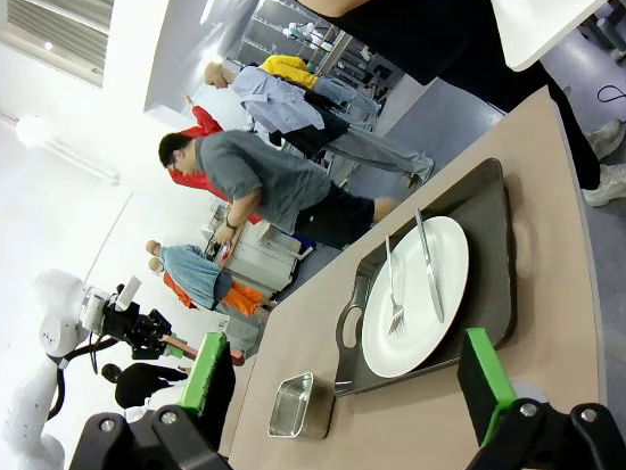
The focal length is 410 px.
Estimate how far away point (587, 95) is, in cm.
165.8
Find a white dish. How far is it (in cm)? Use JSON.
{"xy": [393, 354], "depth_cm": 58.4}
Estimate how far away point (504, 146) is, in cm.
60.2
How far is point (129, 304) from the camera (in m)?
0.709
